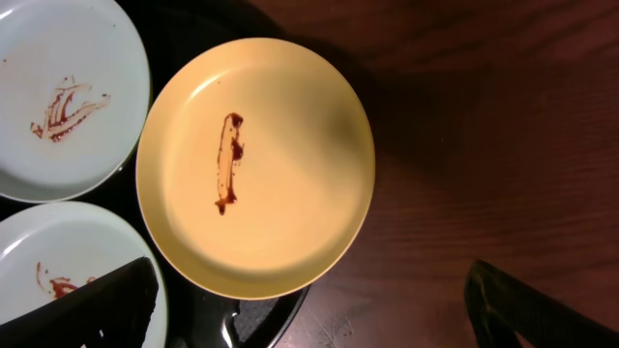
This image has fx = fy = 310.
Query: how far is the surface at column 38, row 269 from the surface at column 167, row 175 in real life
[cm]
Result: 13.6 cm.
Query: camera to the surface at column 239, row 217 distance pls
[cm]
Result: 23.8 cm.
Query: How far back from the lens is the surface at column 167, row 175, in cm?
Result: 25.0 cm.
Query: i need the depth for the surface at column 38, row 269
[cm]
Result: 25.7 cm.
